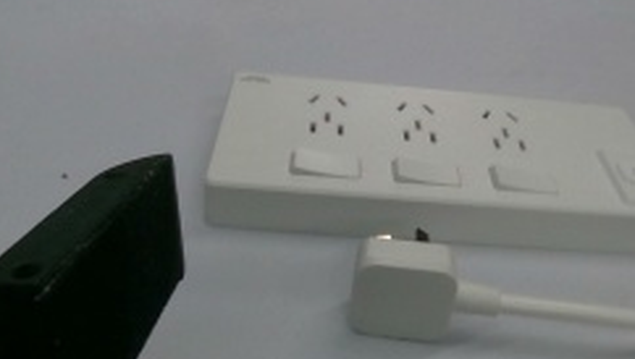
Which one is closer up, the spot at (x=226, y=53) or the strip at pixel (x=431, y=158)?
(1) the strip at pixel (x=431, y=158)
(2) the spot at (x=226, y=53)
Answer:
1
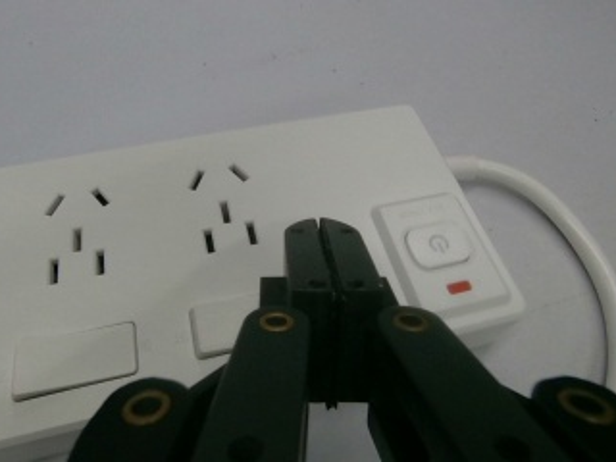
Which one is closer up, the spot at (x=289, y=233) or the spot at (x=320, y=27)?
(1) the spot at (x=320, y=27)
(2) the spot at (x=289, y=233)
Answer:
2
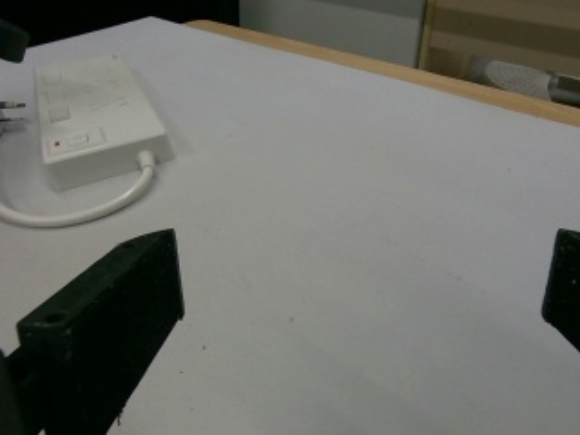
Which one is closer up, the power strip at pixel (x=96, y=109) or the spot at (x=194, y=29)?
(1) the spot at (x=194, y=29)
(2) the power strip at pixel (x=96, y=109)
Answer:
2
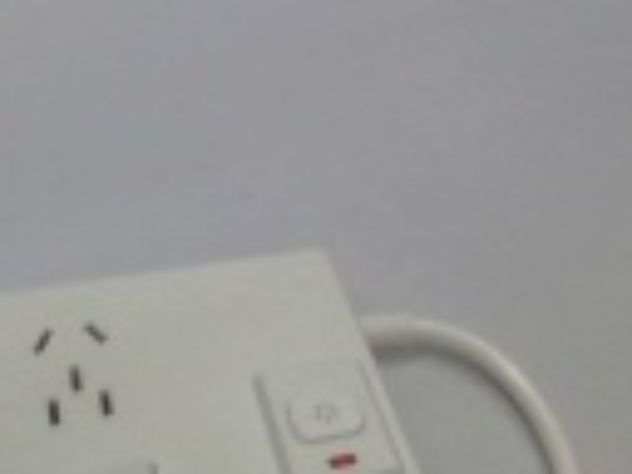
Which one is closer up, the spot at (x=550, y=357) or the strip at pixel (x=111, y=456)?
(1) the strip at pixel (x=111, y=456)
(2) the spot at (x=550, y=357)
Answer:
1
